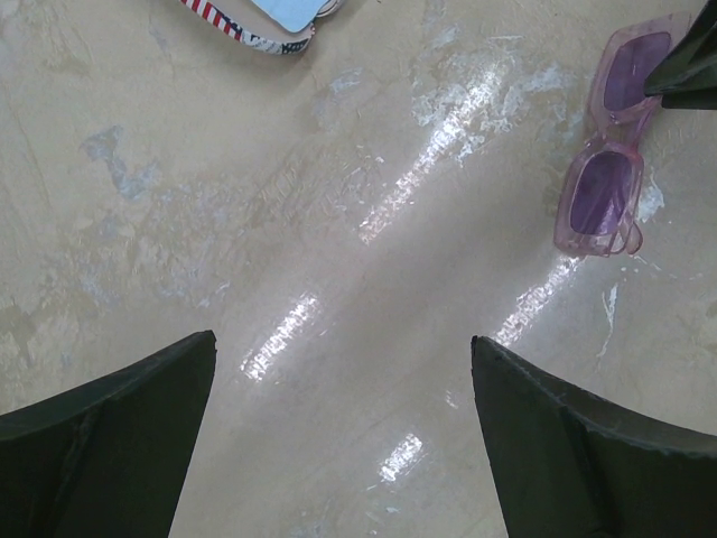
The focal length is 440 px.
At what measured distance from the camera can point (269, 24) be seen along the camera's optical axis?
0.284 meters

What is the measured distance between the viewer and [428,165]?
28.6 centimetres

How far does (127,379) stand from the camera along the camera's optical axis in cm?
9.8

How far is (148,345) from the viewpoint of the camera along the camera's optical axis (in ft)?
0.980

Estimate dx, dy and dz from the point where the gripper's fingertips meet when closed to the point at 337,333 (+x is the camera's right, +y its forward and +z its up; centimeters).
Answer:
(-1.0, 14.1, -1.6)

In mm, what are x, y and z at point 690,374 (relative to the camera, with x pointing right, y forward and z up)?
(204, 271, -64)

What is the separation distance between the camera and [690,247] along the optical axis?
273 mm

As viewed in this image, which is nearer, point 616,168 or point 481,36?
point 616,168

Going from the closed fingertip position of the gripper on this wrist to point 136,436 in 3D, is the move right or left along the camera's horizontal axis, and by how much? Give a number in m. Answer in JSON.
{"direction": "left", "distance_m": 0.043}

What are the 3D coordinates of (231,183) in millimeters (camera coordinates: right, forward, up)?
(-91, 296, 61)

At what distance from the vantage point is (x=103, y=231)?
11.90 inches

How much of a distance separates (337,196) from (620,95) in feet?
0.630

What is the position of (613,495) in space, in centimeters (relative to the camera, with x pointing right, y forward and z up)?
(3.7, 6.5, -3.4)

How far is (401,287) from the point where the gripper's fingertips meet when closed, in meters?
0.142

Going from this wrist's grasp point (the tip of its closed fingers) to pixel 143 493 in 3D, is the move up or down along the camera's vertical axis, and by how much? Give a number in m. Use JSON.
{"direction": "down", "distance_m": 0.027}

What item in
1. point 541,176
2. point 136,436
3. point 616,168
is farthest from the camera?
point 541,176

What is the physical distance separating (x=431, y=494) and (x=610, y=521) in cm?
24.1

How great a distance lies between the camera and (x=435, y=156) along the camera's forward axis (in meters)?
0.286

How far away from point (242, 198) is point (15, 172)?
0.553 ft

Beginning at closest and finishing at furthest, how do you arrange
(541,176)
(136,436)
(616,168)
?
(136,436)
(616,168)
(541,176)

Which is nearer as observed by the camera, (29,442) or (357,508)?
(29,442)

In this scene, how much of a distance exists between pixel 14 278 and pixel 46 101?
12.8cm

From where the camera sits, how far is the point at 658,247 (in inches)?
10.79

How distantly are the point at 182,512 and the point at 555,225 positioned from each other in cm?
31.5

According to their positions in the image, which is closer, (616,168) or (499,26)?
(616,168)

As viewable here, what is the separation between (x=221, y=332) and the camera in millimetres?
295

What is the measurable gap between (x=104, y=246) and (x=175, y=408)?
23.5cm
